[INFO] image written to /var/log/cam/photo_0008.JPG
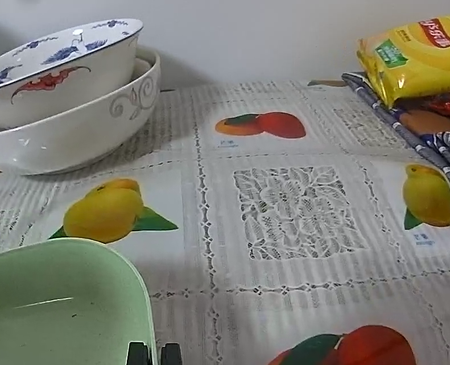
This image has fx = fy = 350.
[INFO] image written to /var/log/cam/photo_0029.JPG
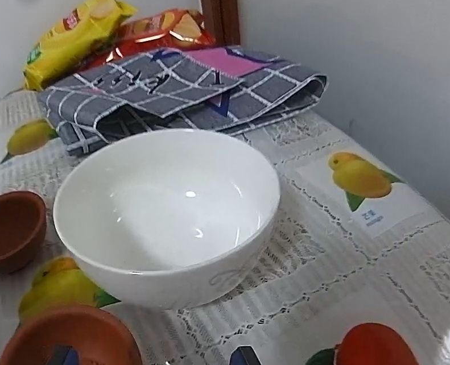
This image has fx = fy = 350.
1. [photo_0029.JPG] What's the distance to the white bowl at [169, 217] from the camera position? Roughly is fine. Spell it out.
nine inches
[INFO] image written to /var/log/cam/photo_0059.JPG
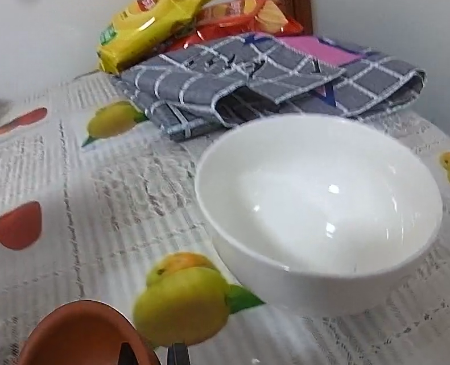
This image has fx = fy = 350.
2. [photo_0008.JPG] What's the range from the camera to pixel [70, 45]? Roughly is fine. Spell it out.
fourteen inches
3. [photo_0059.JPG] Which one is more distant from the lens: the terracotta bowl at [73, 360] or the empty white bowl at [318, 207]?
the empty white bowl
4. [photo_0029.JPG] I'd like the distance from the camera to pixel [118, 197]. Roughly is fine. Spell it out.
nine inches
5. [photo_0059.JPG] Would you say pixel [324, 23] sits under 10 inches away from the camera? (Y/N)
N
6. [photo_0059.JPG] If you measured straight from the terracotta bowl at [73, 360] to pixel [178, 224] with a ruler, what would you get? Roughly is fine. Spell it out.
five inches
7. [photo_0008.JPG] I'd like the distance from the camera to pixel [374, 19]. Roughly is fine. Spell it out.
sixteen inches
